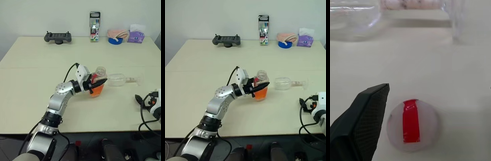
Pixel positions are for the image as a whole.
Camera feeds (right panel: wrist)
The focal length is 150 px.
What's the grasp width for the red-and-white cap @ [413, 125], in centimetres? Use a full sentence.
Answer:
For the red-and-white cap @ [413, 125], the width is 3.7cm.
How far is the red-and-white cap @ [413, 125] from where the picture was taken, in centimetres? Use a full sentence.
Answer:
The distance between the lens and the red-and-white cap @ [413, 125] is 10.3cm.
